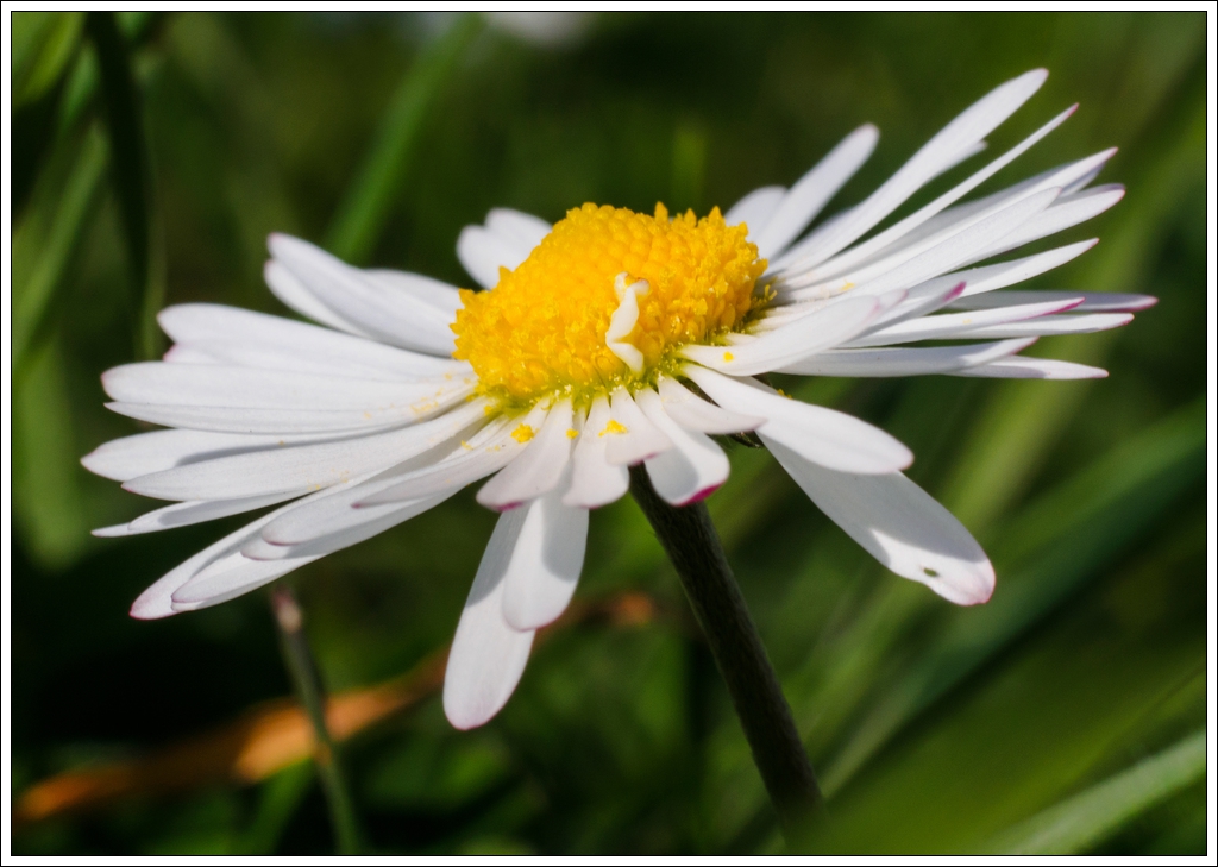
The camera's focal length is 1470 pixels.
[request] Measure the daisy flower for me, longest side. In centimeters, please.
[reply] around 2.3 centimetres
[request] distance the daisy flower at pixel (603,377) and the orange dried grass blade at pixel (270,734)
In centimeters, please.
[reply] around 1.4 centimetres
